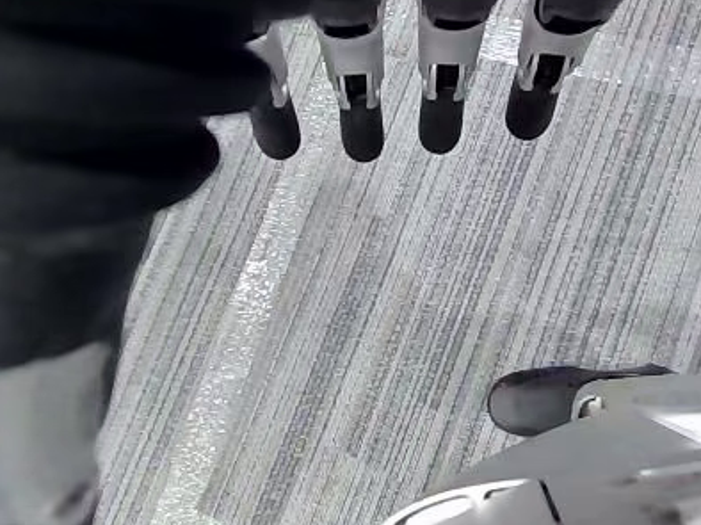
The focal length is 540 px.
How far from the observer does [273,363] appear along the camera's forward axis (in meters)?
0.633

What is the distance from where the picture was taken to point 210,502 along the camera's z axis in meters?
0.631

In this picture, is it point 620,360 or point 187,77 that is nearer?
point 187,77

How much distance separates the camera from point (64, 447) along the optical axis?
0.247ft

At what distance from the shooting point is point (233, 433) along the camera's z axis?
0.635 metres

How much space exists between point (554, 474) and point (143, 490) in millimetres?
610

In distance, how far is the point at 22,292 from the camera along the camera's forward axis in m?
0.065

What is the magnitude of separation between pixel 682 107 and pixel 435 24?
0.555 metres

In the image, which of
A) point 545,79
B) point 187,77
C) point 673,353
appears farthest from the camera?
point 673,353

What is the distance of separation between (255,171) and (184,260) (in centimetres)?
14.5

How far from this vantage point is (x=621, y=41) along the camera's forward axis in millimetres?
583

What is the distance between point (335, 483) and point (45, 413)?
56.9 centimetres

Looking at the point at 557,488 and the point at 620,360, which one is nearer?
the point at 557,488

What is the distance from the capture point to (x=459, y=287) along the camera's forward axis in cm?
59.0

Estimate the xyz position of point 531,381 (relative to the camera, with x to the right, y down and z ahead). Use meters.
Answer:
(0.180, 0.118, 0.539)

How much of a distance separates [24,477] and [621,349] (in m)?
0.570

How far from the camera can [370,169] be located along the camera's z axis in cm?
63.4

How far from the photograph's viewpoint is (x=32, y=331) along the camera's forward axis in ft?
0.222

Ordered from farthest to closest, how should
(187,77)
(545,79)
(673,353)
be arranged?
(673,353) → (545,79) → (187,77)

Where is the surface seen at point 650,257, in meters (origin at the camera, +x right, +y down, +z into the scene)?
(0.307, -0.006, 0.550)

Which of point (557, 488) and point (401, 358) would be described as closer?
point (557, 488)

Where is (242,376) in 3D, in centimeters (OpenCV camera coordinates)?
(-12.7, 13.4, 64.1)

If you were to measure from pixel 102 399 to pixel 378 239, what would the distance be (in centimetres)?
54.8
